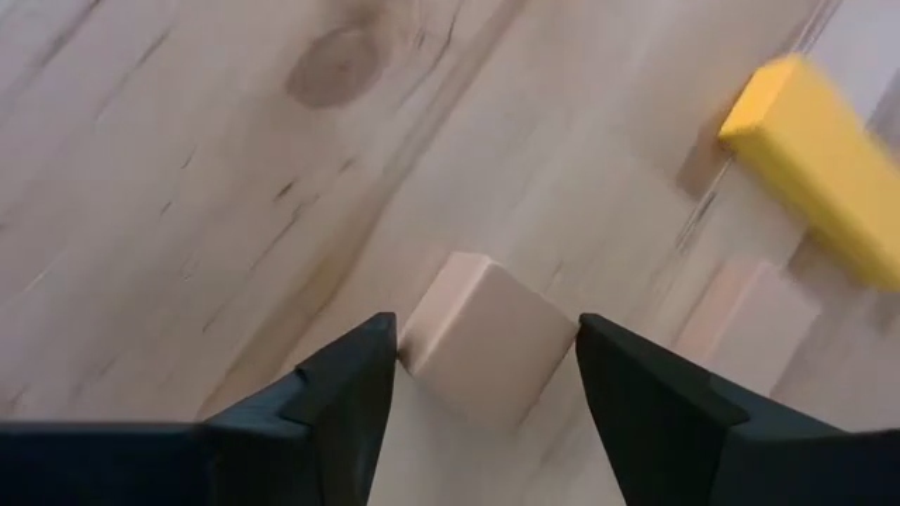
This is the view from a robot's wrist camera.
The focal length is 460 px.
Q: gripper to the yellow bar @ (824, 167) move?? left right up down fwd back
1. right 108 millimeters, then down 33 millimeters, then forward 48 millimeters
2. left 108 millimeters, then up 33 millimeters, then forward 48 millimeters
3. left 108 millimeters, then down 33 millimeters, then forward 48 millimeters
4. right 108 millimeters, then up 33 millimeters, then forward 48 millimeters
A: 4
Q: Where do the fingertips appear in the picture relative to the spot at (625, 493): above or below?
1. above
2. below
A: 1
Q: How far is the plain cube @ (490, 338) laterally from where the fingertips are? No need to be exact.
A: Left 2 millimeters
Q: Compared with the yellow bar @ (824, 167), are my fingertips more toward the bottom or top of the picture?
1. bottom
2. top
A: 1
